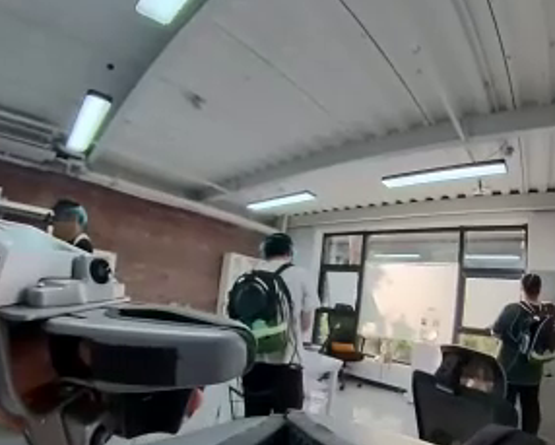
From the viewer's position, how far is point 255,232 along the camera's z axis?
19.060 ft

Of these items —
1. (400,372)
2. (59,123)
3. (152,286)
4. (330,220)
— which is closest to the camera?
(59,123)

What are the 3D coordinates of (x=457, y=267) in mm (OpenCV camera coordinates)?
(2683, 598, 3916)

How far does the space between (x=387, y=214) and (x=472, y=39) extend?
3341 millimetres

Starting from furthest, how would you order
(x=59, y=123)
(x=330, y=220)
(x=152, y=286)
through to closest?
1. (x=330, y=220)
2. (x=152, y=286)
3. (x=59, y=123)

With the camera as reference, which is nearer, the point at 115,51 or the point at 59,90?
the point at 115,51

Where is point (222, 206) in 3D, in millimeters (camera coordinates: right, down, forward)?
(-977, -286, 5198)

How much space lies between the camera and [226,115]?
2.914m

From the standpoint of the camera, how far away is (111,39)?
6.291 feet

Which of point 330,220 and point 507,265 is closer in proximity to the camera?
point 507,265

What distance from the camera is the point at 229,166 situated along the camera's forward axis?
13.463 ft

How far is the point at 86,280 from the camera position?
0.515 feet

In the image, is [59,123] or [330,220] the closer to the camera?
[59,123]

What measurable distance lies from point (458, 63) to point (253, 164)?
273.6cm

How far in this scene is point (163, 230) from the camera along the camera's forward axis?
474.1cm

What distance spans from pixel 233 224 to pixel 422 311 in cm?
364.3

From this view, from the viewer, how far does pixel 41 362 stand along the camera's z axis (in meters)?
0.113

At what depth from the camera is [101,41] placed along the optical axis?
192.4 cm

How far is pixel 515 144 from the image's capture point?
2.420 metres

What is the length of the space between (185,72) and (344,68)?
1267 mm

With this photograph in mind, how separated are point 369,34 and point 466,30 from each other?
1.976 feet

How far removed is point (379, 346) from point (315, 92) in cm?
387.6

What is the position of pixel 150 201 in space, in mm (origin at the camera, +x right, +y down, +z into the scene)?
(-2080, -388, 4662)
